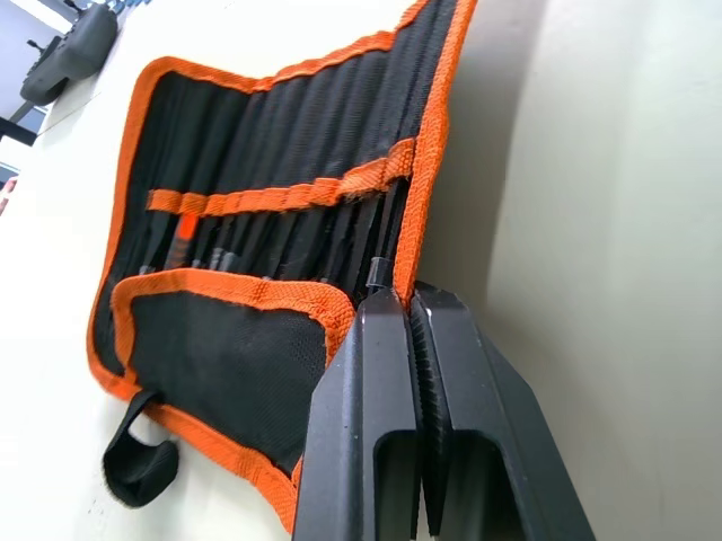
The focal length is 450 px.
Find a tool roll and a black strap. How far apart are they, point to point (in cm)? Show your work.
Tool roll: pixel (272, 194), depth ≈ 16.4 cm
Black strap: pixel (139, 470), depth ≈ 16.3 cm
Offset in the image plane ≈ 11.3 cm
Depth offset = 16.4 - 16.3 = 0.1 cm
Total distance = √(offset in the image plane² + depth offset²) = √(11.3² + 0.1²) = 11.3 cm
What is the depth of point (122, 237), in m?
0.22
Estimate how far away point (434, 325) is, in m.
0.07
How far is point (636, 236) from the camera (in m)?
0.10
